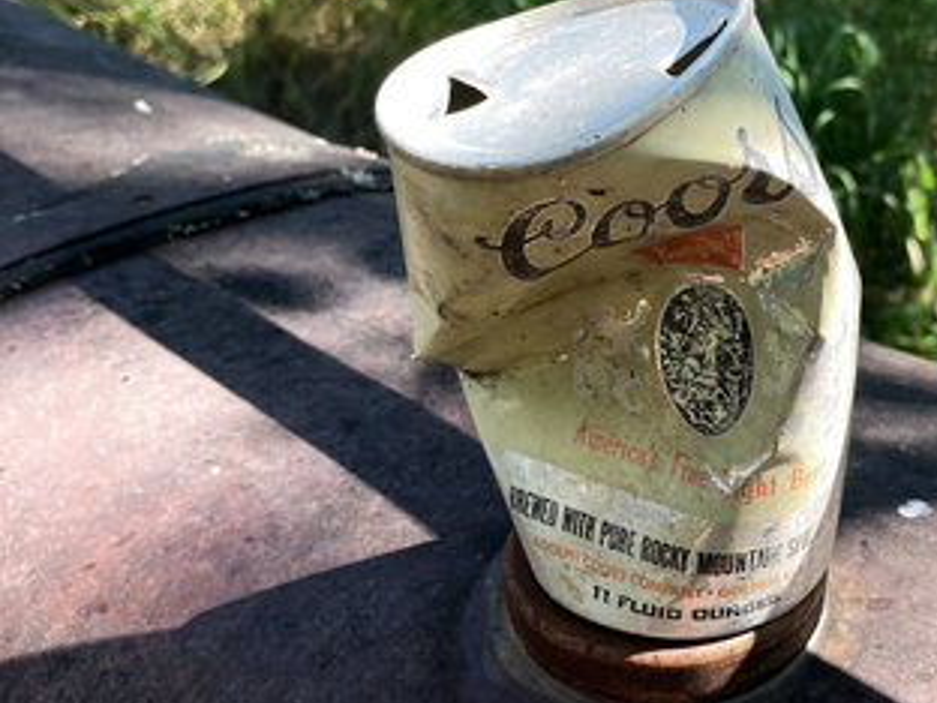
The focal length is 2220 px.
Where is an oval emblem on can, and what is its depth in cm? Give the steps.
Pixel: (707, 359)
Endpoints: (698, 286), (716, 434)
Size in pixels = √((716 − 698)² + (434 − 286)²) = 149 px
Real size ≈ 2.5 cm
Depth = focal length × real size / size in pixels = 2220 × 2.5 / 149 = 37.2 cm
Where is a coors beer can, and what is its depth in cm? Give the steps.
Pixel: (635, 298)
Endpoints: (557, 4), (725, 635)
Size in pixels = √((725 − 557)² + (635 − 4)²) = 653 px
Real size ≈ 10.9 cm
Depth = focal length × real size / size in pixels = 2220 × 10.9 / 653 = 37.1 cm
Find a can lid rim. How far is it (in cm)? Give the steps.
Pixel: (536, 22)
Endpoints: (379, 130), (752, 4)
Size in pixels = √((752 − 379)² + (130 − 4)²) = 394 px
Real size ≈ 6.6 cm
Depth = focal length × real size / size in pixels = 2220 × 6.6 / 394 = 37.2 cm
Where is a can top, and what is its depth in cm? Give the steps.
Pixel: (563, 73)
Endpoints: (382, 136), (749, 7)
Size in pixels = √((749 − 382)² + (136 − 7)²) = 389 px
Real size ≈ 6.5 cm
Depth = focal length × real size / size in pixels = 2220 × 6.5 / 389 = 37.1 cm
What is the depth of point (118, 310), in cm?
53.3
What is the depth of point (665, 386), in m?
0.371
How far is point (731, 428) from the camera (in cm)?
37.5
